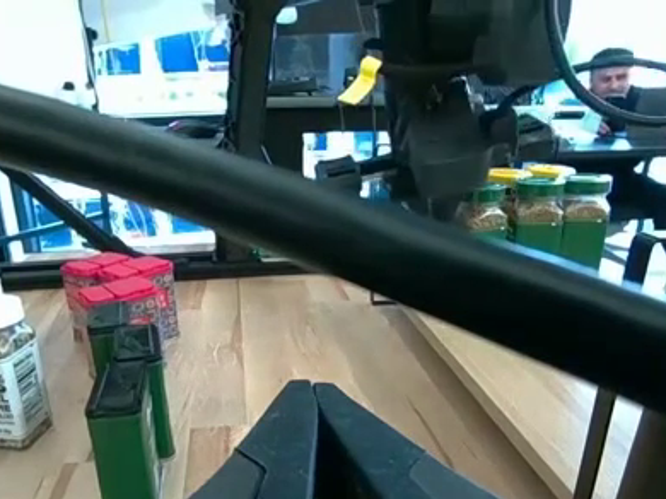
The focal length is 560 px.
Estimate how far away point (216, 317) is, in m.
0.629
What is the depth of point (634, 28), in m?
2.428
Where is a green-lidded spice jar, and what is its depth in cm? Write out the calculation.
Pixel: (537, 216)
Edges: (513, 213), (563, 217)
Span in the image = √((563 - 513)² + (217 - 213)²) = 50 px
True span ≈ 4.4 cm
Depth = focal length × true span / span in the image = 560 × 4.4 / 50 = 49.3 cm
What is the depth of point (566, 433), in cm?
33.8
